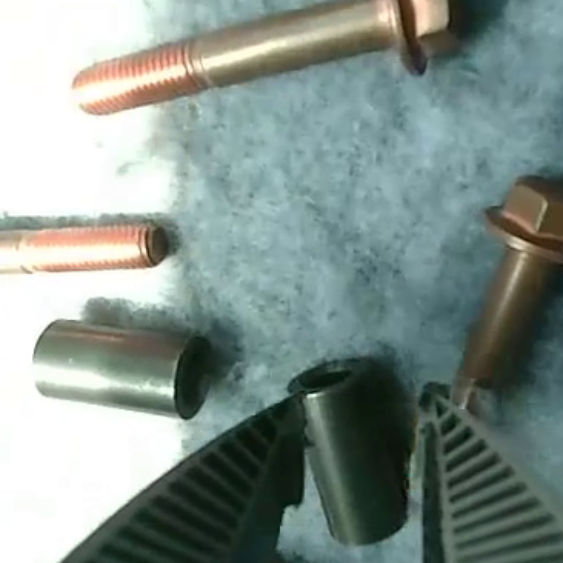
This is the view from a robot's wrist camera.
In image pixels, stepping by dx = x of the loose sleeve at [122, 369] minus x of the dark sleeve at [357, 466] moves you which way, right or left?
=> left
If the dark sleeve at [357, 466] is going to bump into the loose sleeve at [122, 369] by moving sideways, it has to move which way in the picture, right or left?
=> left
